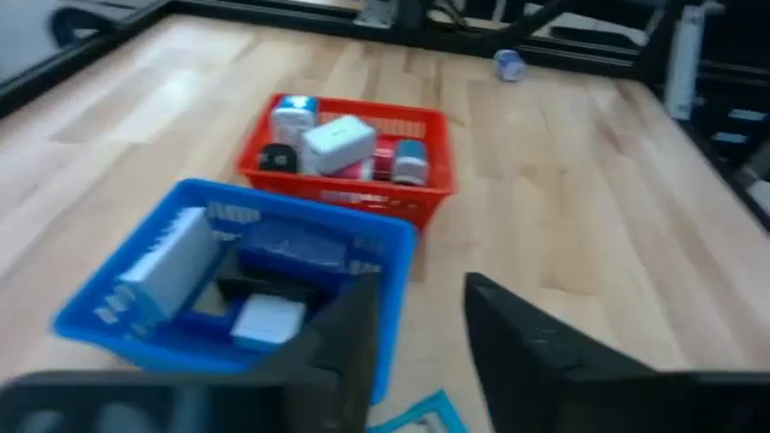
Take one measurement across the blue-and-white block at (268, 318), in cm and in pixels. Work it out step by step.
Real size ≈ 3.1 cm
Endpoints: (260, 350), (275, 296)
Apparent size = sqrt((275 - 260)^2 + (350 - 296)^2) = 56 px
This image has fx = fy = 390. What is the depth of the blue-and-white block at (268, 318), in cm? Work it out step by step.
Distance from the camera = focal length * real size / apparent size = 390 * 3.1 / 56 = 21.6 cm
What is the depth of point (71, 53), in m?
0.434
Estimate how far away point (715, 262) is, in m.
0.325
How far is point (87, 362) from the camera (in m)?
0.217
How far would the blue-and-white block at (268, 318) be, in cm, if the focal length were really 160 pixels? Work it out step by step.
Distance from the camera = focal length * real size / apparent size = 160 * 3.1 / 56 = 8.9 cm
